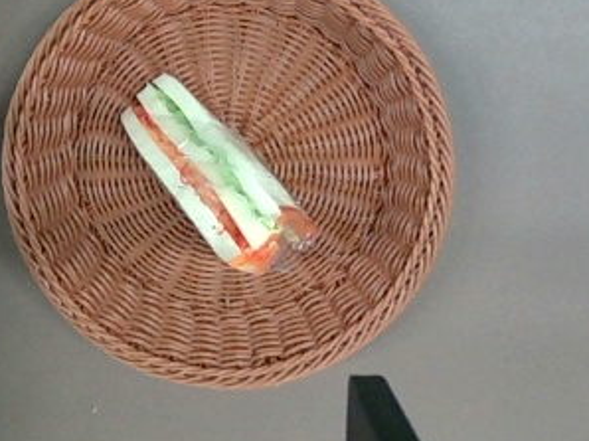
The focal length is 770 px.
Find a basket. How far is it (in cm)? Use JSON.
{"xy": [76, 254], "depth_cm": 53.2}
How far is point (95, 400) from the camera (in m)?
0.581
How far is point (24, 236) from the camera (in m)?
0.509
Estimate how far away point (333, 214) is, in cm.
53.7
